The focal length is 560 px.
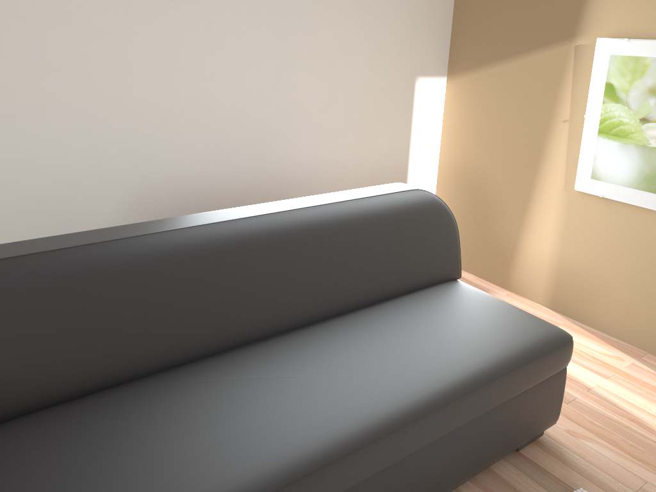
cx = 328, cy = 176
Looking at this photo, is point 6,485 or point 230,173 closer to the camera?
point 6,485

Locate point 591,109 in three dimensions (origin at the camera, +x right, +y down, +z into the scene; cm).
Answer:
(139, -35, 298)

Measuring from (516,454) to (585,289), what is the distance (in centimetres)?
131

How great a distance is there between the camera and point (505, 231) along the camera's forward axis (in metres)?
3.53

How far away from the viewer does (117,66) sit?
2489 millimetres

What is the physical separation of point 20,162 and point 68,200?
26cm

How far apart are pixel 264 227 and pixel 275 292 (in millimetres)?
238

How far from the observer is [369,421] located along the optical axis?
5.12ft

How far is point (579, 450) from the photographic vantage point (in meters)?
2.18

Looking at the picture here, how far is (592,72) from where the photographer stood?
2950 mm

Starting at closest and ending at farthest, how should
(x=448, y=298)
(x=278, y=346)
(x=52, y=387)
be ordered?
(x=52, y=387) < (x=278, y=346) < (x=448, y=298)

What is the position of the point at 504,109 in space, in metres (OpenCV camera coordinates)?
(1.08, -0.41, 3.44)

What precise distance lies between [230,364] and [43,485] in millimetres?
615

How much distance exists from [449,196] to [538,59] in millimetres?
1098

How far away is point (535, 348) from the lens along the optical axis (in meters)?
1.99

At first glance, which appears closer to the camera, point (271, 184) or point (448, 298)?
point (448, 298)

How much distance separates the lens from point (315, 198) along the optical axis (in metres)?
2.35

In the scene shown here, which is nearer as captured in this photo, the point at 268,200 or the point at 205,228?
the point at 205,228

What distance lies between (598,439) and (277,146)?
6.57 ft

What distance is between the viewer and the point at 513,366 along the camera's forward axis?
6.20 ft

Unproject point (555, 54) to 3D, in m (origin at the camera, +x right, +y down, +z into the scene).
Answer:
(1.26, -0.68, 3.14)

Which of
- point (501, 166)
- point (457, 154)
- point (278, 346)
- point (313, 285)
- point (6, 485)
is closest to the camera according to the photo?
point (6, 485)

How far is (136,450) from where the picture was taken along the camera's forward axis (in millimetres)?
1401
